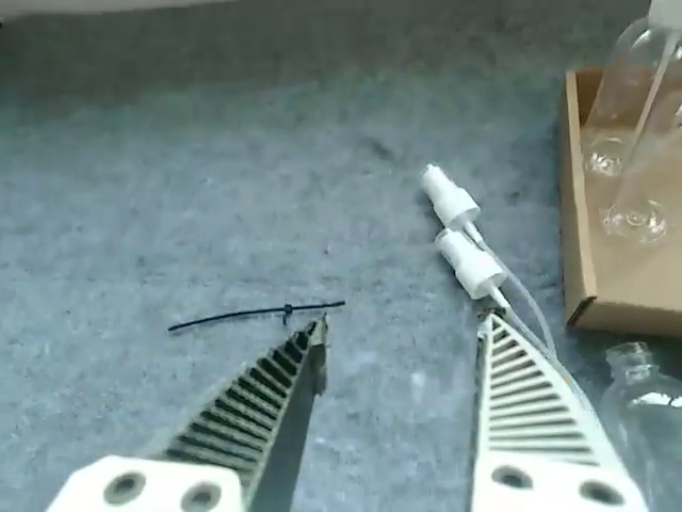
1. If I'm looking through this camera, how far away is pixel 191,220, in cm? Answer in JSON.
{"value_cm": 33.4}
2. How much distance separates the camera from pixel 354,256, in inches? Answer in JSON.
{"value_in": 11.7}
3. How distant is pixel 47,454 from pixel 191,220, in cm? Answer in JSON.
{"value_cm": 16.4}
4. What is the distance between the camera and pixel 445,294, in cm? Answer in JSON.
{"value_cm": 27.4}
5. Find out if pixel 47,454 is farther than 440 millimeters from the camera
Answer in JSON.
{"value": false}
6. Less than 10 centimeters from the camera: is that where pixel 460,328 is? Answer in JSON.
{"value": false}
